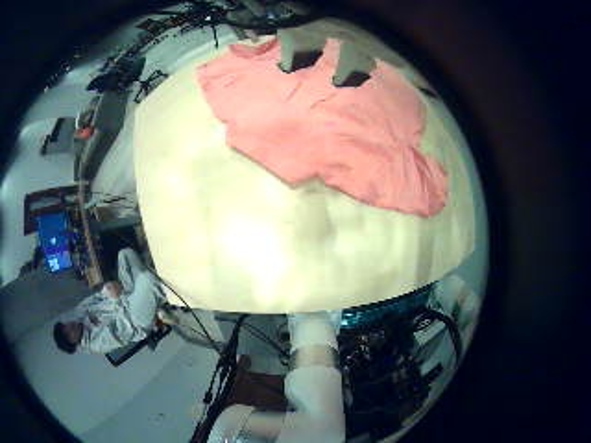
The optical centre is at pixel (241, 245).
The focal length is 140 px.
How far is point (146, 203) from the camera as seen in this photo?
35.0 centimetres

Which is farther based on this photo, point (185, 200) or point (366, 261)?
point (185, 200)

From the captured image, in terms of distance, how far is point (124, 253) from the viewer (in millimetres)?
743

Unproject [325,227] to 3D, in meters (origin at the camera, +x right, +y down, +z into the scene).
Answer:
(0.143, -0.030, 0.210)

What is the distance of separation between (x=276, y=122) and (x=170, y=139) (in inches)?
10.44

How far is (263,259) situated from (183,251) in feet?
0.662

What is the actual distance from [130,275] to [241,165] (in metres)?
0.945

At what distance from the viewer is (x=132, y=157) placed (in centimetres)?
136.3

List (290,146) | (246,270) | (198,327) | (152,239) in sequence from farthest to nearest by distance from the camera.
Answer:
(198,327), (152,239), (246,270), (290,146)

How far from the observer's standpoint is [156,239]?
0.366 meters

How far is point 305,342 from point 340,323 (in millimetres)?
156

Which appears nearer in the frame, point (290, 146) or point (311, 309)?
point (290, 146)

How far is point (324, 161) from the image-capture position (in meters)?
0.173

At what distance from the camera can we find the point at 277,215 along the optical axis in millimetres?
235

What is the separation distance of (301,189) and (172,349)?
2303 millimetres

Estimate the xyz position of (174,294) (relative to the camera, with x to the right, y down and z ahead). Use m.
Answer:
(-0.211, 0.154, 0.394)

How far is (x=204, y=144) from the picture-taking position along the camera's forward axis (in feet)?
0.811

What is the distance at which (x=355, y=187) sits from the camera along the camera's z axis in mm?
166

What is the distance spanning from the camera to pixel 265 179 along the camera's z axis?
0.227m

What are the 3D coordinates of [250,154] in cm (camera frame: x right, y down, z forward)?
(1.4, -15.1, 20.1)

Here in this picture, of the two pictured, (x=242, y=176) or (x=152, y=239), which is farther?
(x=152, y=239)

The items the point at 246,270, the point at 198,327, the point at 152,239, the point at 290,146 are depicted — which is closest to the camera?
the point at 290,146

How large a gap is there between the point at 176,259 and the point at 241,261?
0.188 m
